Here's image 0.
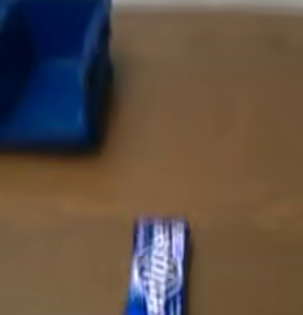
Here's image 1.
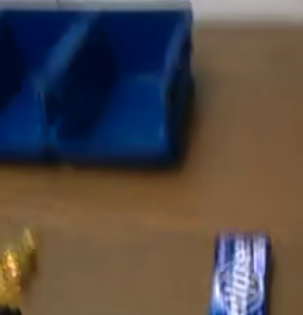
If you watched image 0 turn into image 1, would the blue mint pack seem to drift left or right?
Right
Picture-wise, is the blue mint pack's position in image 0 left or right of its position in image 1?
Left
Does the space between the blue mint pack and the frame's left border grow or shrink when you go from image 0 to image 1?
Grow
